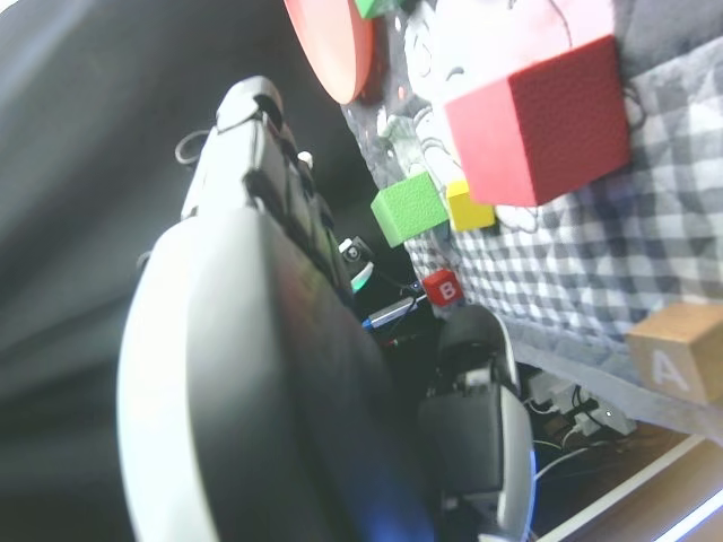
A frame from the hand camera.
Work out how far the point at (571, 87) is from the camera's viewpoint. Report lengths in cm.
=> ~13.8 centimeters.
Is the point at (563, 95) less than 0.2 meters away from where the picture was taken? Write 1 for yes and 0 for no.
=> 1
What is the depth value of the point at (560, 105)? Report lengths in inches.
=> ~5.5 inches.
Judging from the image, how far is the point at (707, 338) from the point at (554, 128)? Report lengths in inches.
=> ~3.8 inches.
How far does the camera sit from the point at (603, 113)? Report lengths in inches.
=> ~5.7 inches.
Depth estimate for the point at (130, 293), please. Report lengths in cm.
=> ~60.8 centimeters.
